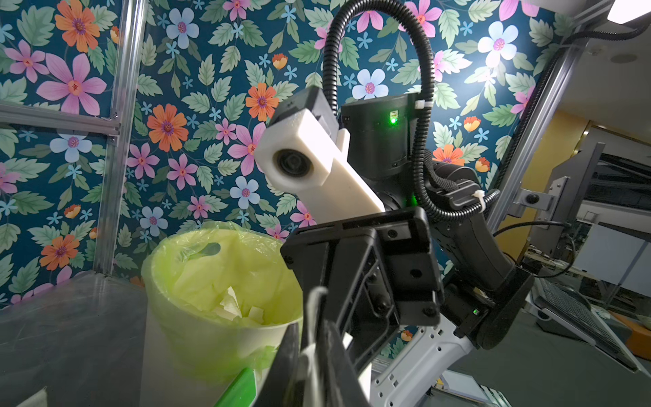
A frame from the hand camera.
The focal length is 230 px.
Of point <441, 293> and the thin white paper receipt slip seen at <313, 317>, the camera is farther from point <441, 293>.
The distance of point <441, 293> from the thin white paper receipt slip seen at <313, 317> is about 9.1 cm.
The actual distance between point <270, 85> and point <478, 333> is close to 63.8 cm.
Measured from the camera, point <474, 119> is 56.9 cm away.
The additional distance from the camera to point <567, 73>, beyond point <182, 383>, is 24.2 cm.
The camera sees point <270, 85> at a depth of 58.8 cm.
